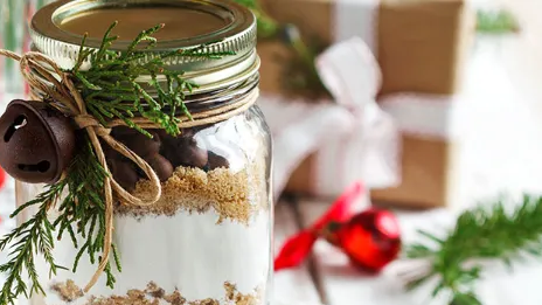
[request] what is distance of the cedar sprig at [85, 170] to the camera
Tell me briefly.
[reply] Depth: 567 mm.
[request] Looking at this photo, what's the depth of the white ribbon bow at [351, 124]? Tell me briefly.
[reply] Roughly 838 mm from the viewpoint.
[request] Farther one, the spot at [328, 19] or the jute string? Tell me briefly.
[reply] The spot at [328, 19].
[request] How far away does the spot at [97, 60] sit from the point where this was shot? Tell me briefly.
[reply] Around 558 mm.
